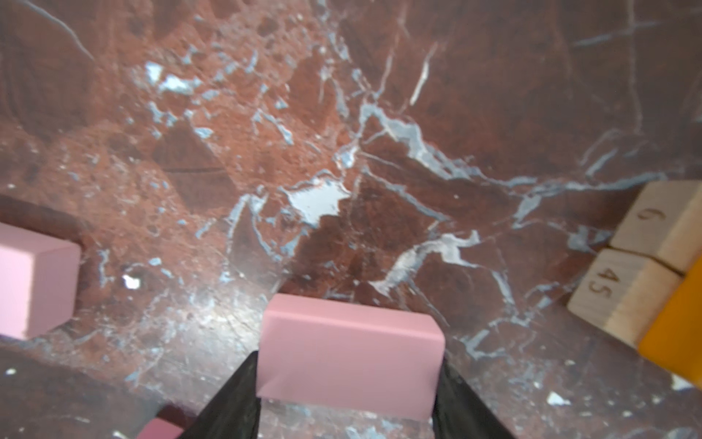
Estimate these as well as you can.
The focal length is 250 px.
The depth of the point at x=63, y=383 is 4.0 in.
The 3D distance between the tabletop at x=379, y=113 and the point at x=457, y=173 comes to 1.4 in.
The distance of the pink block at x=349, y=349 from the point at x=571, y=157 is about 3.9 in.
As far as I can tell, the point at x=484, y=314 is 3.7 in from the camera.
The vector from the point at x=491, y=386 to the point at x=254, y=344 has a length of 3.7 in.
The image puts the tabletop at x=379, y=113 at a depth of 3.4 in.
